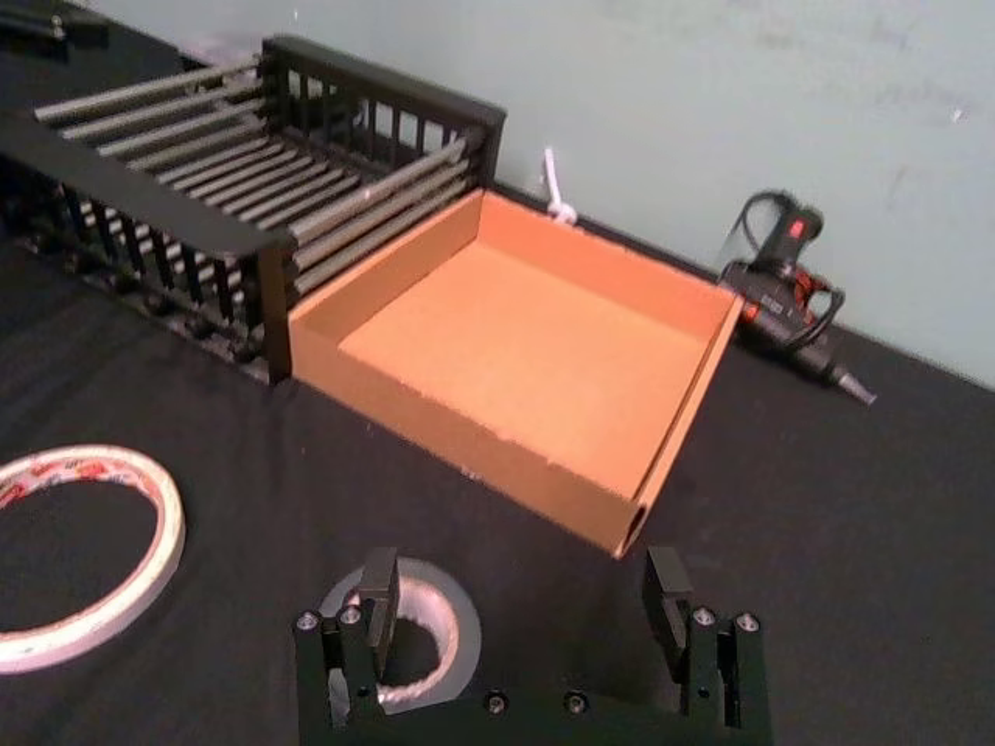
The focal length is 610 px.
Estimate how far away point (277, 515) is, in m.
0.269
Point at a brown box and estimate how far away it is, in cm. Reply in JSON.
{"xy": [526, 348], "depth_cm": 38.2}
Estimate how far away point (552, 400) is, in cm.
35.1
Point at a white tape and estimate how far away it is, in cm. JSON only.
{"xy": [53, 644], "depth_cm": 20.8}
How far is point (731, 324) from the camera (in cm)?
37.5
